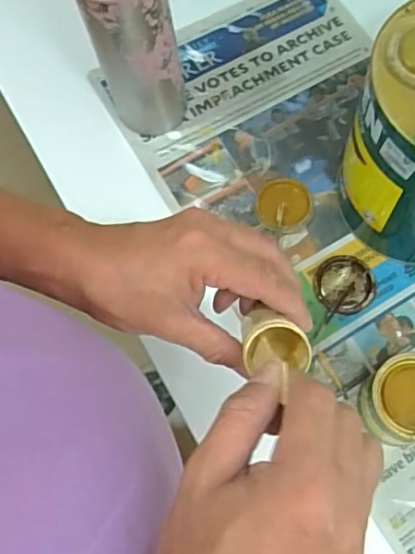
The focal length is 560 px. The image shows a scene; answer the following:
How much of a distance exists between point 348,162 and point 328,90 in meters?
0.107

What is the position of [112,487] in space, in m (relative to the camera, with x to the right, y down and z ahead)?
(-0.043, 0.098, 0.273)

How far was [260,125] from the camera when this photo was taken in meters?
0.623

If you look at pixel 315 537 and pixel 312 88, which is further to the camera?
pixel 312 88

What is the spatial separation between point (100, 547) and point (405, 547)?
1.086 feet

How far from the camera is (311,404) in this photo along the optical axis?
256 mm

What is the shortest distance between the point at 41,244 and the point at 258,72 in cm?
40.6

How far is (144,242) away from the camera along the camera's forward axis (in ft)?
1.120

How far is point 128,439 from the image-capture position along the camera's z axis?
0.301m

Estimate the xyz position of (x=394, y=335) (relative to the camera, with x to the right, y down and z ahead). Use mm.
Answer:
(184, 57, 539)

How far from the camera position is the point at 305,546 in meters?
0.229

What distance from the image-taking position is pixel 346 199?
0.562 m

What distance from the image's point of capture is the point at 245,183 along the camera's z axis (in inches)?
23.99

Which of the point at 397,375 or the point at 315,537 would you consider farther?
the point at 397,375

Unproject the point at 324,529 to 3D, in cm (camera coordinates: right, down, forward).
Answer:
(4.8, 10.3, 23.0)

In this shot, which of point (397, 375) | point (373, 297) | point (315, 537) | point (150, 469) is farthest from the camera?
point (373, 297)

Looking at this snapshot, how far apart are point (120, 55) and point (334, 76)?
0.831 feet

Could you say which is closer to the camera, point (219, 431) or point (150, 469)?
point (219, 431)

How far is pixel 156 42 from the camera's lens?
1.694ft

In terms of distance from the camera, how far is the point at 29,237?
0.347 metres

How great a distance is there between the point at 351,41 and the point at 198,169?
0.796 ft

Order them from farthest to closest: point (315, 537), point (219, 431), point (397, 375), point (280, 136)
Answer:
point (280, 136)
point (397, 375)
point (219, 431)
point (315, 537)

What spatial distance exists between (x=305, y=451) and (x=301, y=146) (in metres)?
0.439
